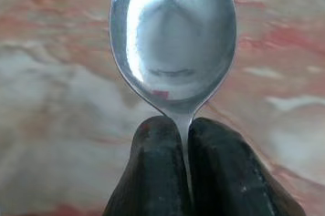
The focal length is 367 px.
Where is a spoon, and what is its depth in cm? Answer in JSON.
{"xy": [172, 23], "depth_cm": 11.8}
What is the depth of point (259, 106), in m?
0.203
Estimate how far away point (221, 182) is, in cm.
6.6
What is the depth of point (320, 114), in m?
0.196
